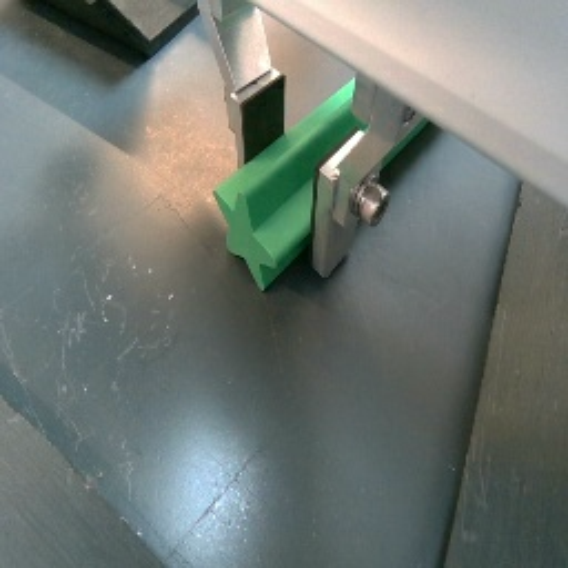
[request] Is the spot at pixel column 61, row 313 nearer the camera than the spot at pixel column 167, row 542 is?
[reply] no
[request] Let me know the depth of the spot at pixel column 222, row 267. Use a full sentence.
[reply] In this image, the depth of the spot at pixel column 222, row 267 is roughly 0.143 metres.
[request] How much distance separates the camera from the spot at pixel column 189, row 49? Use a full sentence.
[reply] The z-distance from the camera to the spot at pixel column 189, row 49 is 0.210 metres.
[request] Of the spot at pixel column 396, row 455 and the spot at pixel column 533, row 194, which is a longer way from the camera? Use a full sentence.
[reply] Of the spot at pixel column 396, row 455 and the spot at pixel column 533, row 194, the one sitting further away is the spot at pixel column 533, row 194.
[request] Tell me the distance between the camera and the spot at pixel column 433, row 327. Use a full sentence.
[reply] Measured from the camera, the spot at pixel column 433, row 327 is 0.134 metres away.
